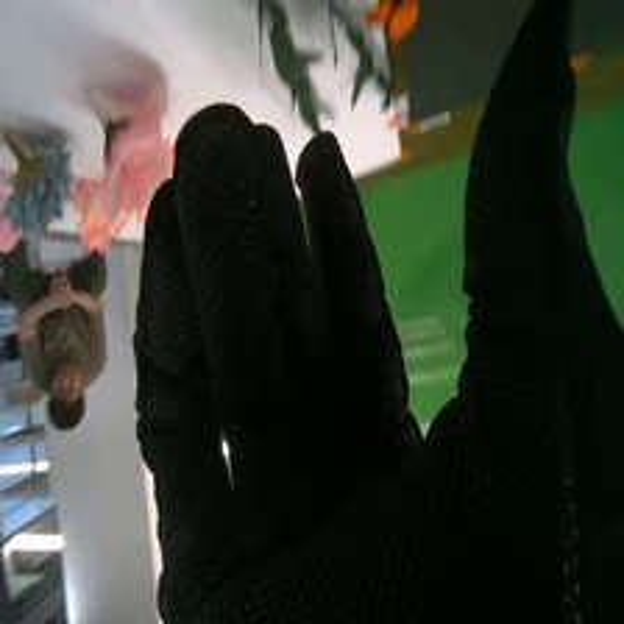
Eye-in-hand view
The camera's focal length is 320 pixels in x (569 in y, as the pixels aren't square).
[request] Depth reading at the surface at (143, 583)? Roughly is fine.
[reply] Looks like 284 cm.
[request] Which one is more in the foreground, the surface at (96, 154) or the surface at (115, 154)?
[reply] Going with the surface at (115, 154).
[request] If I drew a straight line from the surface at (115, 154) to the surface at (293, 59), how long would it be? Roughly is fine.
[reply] It's about 9 cm.
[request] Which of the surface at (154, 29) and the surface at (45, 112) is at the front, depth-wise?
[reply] Should be the surface at (154, 29).
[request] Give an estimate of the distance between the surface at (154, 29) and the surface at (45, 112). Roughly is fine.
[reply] That's roughly 7 cm.
